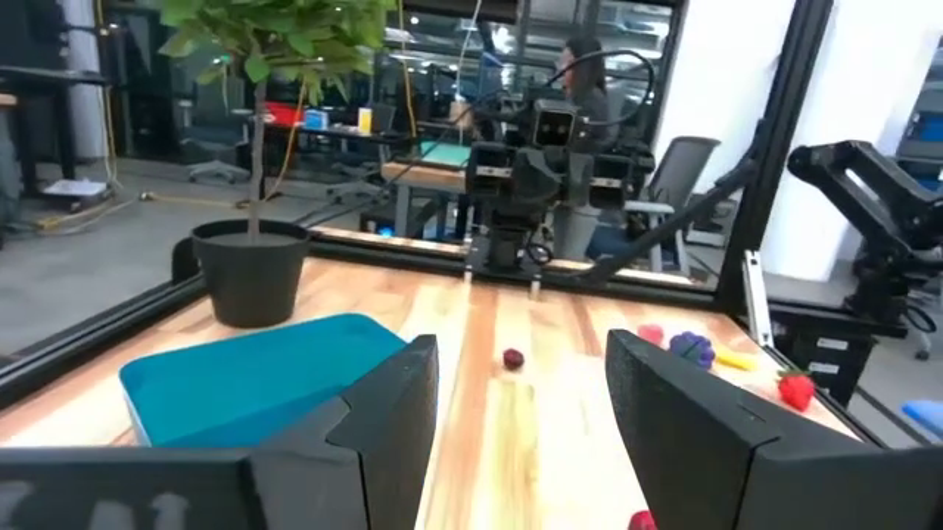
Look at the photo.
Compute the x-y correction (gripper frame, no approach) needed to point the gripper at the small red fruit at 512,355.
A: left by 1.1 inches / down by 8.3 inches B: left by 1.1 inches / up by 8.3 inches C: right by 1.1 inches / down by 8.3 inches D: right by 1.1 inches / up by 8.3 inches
C
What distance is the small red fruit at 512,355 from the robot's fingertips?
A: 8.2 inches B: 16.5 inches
B
